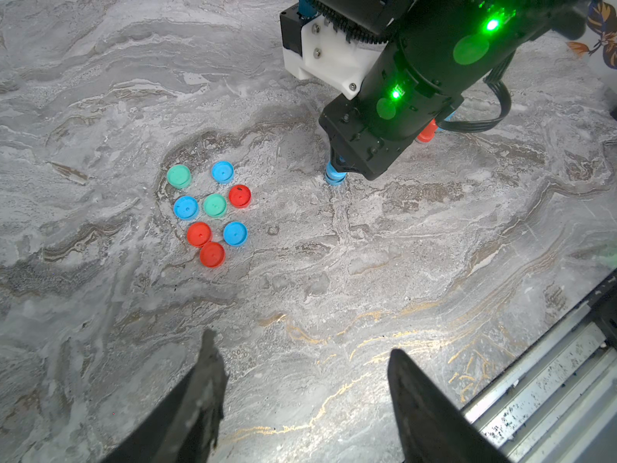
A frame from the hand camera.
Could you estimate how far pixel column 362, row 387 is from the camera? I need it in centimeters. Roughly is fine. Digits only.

27

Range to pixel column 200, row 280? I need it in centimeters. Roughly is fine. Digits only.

28

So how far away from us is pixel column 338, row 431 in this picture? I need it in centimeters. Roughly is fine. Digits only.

26

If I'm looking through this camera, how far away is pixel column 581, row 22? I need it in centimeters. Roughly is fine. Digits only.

12

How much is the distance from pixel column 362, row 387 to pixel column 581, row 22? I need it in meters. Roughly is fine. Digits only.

0.29

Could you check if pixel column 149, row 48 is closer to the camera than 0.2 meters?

No.

